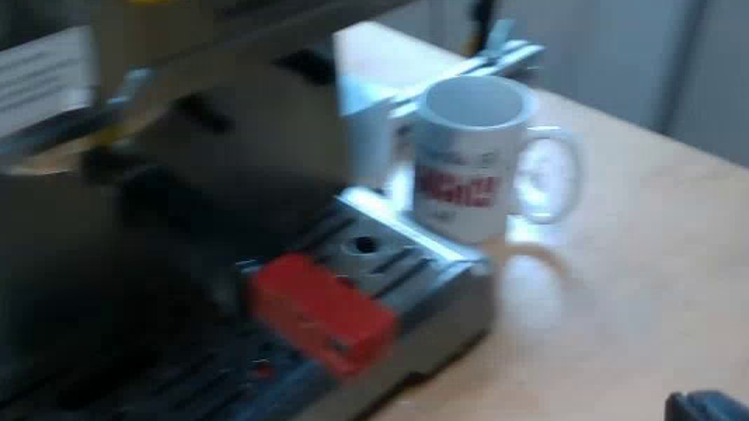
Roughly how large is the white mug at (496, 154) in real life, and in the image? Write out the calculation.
True span: about 11.4 cm
Endpoints: (495, 77), (498, 235)
Span in pixels = sqrt((498 - 495)^2 + (235 - 77)^2) = 158 px
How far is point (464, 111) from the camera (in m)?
0.622
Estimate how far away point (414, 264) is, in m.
0.497
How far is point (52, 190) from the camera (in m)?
0.399
